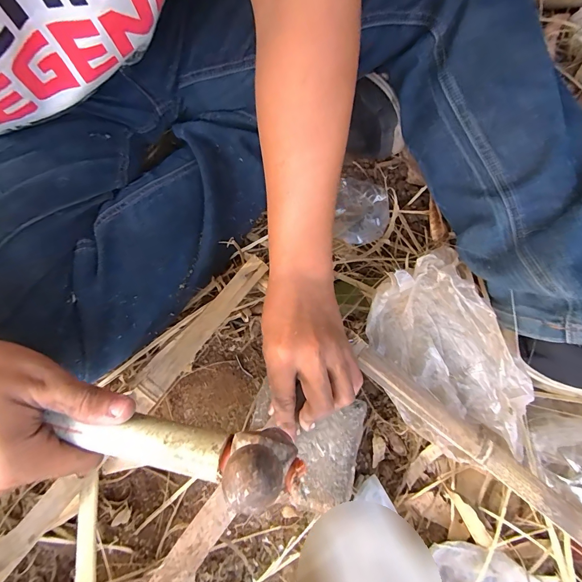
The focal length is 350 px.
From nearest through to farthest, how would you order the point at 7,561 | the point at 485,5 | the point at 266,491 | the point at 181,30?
1. the point at 266,491
2. the point at 7,561
3. the point at 485,5
4. the point at 181,30

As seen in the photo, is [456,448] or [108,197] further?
[108,197]

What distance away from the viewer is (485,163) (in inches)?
13.06

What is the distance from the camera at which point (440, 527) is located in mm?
333

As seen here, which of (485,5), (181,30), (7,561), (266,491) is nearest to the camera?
(266,491)

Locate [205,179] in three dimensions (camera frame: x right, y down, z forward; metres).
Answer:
(-0.094, -0.123, 0.380)

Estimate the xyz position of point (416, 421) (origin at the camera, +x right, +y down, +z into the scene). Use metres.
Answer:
(0.119, 0.124, 0.329)

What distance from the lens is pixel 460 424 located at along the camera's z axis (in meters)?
0.31

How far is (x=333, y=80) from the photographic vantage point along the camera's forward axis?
0.24 metres

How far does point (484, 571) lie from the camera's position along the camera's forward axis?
0.995 feet

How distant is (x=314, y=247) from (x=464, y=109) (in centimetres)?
20.2

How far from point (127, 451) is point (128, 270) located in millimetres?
167

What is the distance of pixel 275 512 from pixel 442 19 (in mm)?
485

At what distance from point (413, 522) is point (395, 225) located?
319 mm

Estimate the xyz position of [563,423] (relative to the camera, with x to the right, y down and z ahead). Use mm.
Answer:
(269, 130, 343)

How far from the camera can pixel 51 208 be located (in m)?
0.29

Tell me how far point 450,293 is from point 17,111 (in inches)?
15.77

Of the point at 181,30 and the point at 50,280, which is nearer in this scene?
the point at 50,280

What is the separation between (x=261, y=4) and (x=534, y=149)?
0.866 ft

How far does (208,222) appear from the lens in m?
0.38

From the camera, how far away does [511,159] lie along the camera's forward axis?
0.32 metres

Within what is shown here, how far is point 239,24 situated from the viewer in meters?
0.36

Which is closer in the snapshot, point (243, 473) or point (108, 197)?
point (243, 473)
